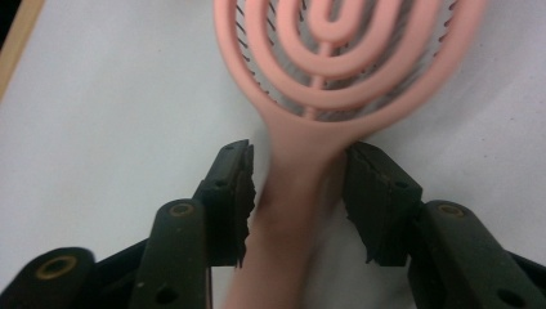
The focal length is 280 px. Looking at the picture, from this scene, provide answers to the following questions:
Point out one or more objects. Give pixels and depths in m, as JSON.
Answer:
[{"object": "pink hairbrush", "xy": [335, 71], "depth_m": 0.079}]

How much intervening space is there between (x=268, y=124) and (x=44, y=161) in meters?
0.215

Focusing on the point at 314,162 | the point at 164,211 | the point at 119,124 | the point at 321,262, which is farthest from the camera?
the point at 119,124

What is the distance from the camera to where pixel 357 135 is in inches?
3.33

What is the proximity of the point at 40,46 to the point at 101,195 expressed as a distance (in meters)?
0.147

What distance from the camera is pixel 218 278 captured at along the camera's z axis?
0.125m

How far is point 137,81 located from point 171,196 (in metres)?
0.074

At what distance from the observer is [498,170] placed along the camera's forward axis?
88 millimetres

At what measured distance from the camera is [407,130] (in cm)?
10.0

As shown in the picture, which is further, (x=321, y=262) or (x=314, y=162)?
(x=321, y=262)

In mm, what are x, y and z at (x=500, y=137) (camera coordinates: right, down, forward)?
(72, -6, 88)

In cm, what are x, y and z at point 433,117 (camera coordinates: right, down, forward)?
(5.6, -1.3, 9.6)

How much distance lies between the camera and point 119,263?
0.060m

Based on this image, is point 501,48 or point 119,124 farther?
point 119,124

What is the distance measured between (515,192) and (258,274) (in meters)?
0.086

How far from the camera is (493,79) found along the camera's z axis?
0.089m

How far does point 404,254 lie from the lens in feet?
0.235

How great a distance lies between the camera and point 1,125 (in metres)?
0.251
